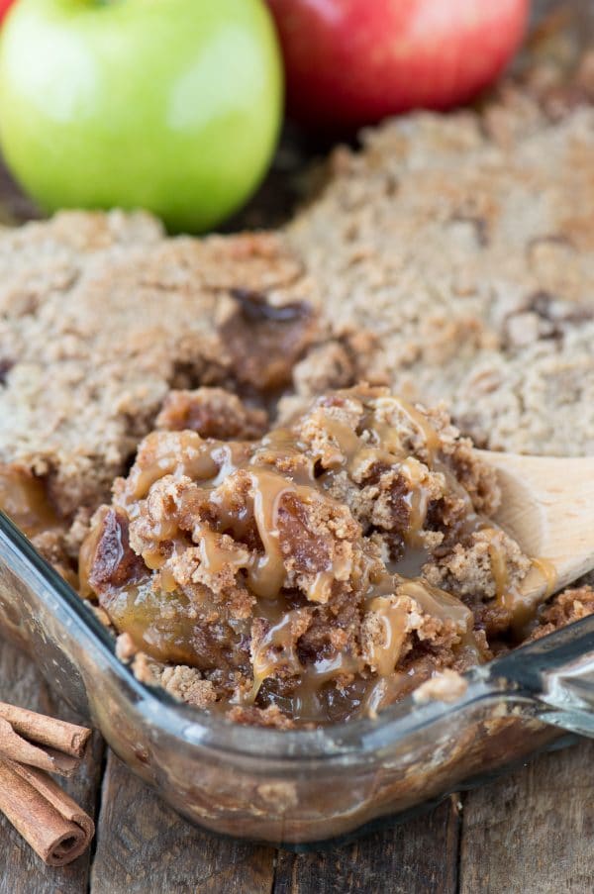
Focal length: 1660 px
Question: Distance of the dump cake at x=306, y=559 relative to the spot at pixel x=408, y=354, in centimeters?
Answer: 10.6 centimeters

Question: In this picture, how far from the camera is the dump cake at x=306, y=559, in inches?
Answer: 15.5 inches

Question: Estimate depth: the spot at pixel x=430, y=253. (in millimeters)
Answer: 508 millimeters

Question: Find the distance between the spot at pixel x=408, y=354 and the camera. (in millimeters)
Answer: 480 millimeters

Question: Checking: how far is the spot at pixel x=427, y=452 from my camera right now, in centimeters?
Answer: 42.2 centimeters

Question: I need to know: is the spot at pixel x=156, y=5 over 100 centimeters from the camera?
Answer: No

